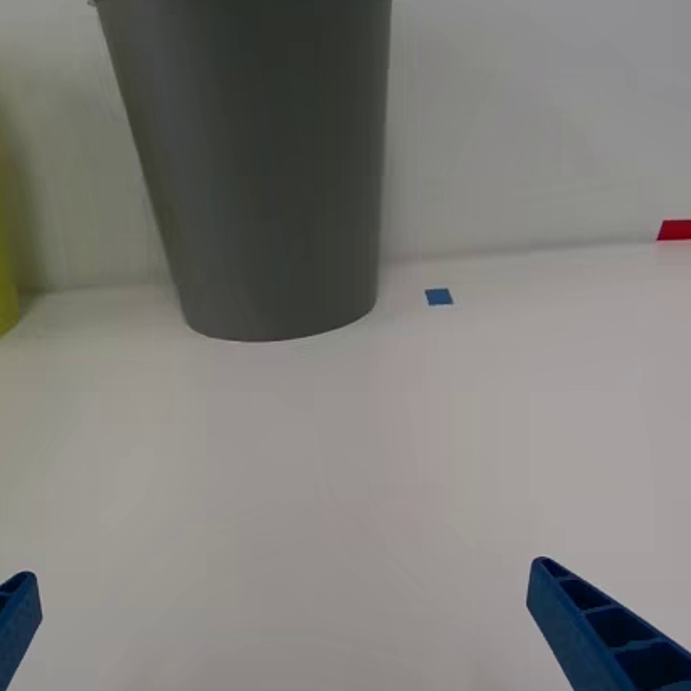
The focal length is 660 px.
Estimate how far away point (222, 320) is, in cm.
48.0
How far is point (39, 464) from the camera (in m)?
0.351
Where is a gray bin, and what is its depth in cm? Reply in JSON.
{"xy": [258, 131], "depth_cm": 40.7}
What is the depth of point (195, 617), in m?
0.242
